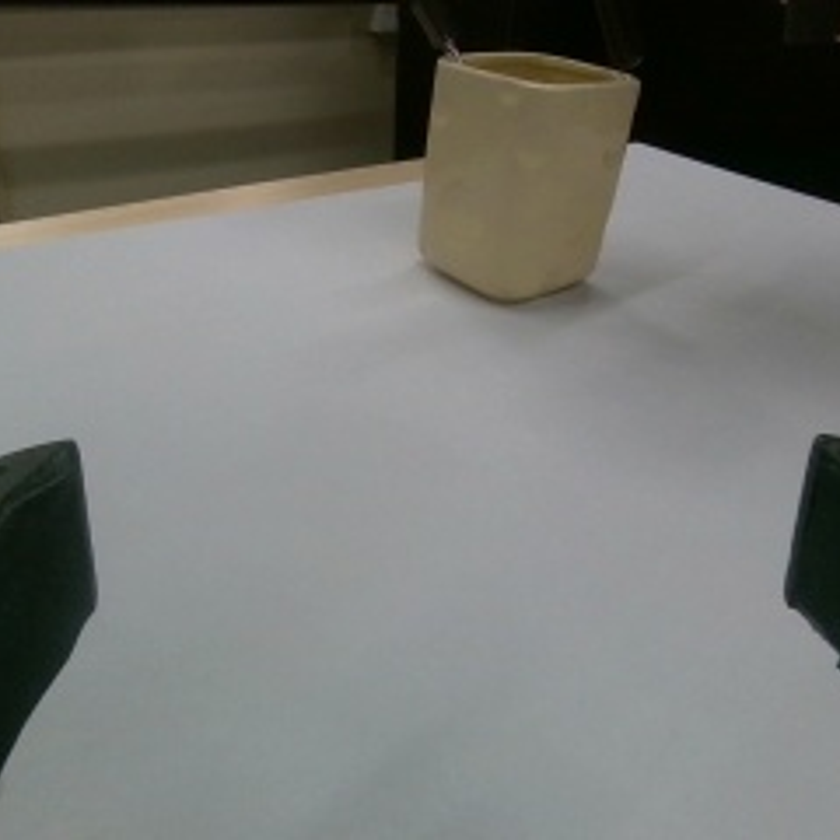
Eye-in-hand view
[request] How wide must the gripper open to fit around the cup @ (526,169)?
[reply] 4 in
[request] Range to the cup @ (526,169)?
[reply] 14 in
